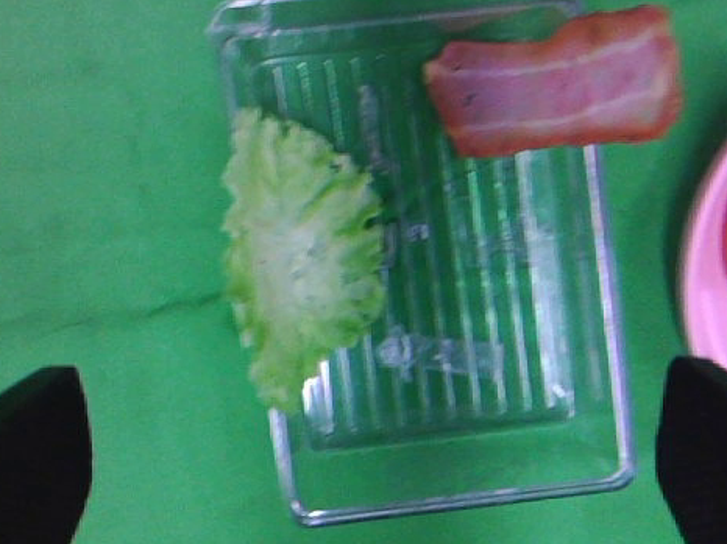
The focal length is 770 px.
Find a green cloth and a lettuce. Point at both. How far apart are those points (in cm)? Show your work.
Green cloth: pixel (52, 127), depth ≈ 31.9 cm
Lettuce: pixel (304, 251), depth ≈ 31.8 cm
Gap in the image plane ≈ 11.6 cm
Depth gap = 31.9 - 31.8 = 0.1 cm
Distance = sqrt(gap in the image plane^2 + depth gap^2) = sqrt(11.6^2 + 0.1^2) = 11.6 cm
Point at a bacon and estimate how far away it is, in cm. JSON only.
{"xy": [599, 83], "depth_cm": 25.9}
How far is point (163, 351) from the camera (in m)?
0.330
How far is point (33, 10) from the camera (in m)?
0.314
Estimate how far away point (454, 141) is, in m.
0.323
